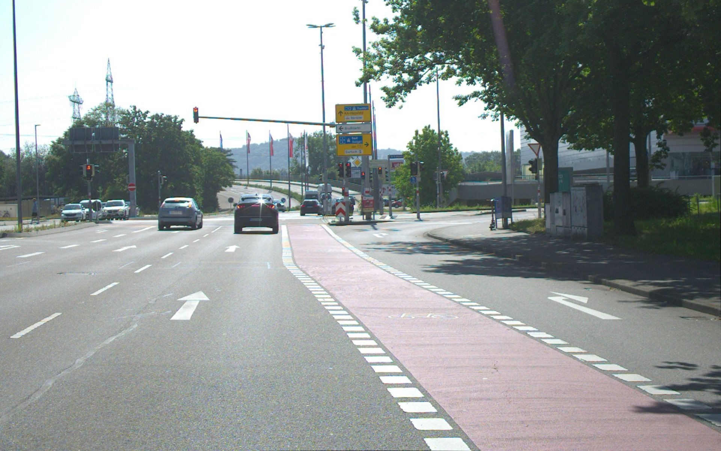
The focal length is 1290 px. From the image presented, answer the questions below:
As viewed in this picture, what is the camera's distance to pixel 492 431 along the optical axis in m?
8.39

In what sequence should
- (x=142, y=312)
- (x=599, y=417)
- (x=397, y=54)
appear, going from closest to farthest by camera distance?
(x=599, y=417)
(x=142, y=312)
(x=397, y=54)

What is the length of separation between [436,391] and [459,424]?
151 centimetres

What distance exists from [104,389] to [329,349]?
124 inches

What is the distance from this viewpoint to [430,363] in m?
11.9

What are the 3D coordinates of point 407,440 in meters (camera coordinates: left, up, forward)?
(-0.31, -1.38, 8.17)

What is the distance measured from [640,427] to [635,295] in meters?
11.9

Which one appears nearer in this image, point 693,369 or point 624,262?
point 693,369

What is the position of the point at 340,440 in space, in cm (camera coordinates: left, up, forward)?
(11, -138, 816)

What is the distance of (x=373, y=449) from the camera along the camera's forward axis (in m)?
7.85

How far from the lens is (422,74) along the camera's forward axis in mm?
49599

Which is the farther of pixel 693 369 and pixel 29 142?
pixel 29 142

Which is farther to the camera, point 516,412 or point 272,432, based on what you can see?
point 516,412

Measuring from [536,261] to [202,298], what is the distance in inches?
505

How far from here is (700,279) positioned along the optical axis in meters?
22.0

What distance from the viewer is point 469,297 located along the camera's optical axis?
19.7 m

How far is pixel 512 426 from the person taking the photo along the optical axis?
860 centimetres

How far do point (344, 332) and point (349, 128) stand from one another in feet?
183

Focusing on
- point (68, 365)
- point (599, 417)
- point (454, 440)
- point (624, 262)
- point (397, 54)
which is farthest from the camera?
point (397, 54)

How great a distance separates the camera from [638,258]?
2855cm

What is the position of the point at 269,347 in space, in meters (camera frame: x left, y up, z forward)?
(0.91, -1.28, 13.13)

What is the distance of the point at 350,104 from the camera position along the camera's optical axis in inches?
2752

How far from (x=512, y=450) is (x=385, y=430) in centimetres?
102
